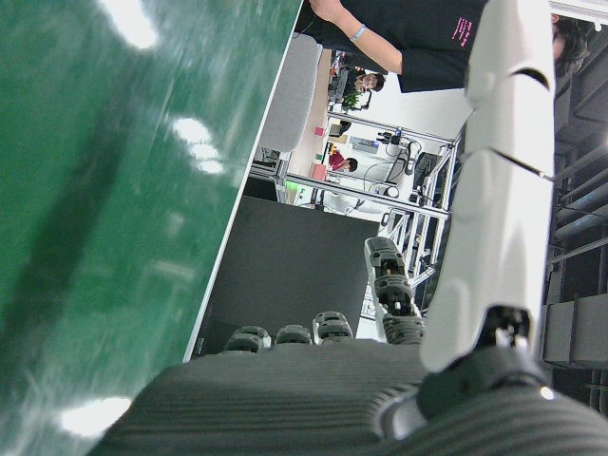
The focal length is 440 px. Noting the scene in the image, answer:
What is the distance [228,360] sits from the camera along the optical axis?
0.10 m

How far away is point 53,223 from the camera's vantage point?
100 mm

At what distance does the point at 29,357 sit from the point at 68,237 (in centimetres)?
3.0

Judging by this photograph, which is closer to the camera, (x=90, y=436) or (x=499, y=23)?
(x=499, y=23)

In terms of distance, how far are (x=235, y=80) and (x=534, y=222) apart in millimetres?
182

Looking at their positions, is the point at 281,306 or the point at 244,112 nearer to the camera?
the point at 244,112

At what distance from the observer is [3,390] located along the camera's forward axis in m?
0.10

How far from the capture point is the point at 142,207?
0.483ft

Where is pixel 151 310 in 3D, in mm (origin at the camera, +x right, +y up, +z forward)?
(-65, -33, 185)

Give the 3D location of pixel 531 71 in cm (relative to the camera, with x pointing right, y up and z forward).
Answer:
(4.2, 3.0, 8.2)

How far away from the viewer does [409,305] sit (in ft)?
0.63

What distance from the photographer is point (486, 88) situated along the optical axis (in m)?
0.08

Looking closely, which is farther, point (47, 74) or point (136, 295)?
point (136, 295)

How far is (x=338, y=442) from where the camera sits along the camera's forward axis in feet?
0.23

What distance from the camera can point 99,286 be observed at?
13.0cm

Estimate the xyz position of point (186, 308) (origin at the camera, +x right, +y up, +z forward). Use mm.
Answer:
(-65, -43, 243)

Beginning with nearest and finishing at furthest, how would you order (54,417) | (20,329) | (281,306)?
(20,329) → (54,417) → (281,306)

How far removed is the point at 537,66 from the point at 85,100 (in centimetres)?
9.6

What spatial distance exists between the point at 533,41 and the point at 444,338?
0.06m

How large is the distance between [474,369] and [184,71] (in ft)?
0.44

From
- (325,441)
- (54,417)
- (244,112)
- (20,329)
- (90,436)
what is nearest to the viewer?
(325,441)

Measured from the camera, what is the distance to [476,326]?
0.233 ft

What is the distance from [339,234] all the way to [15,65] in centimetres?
62.7
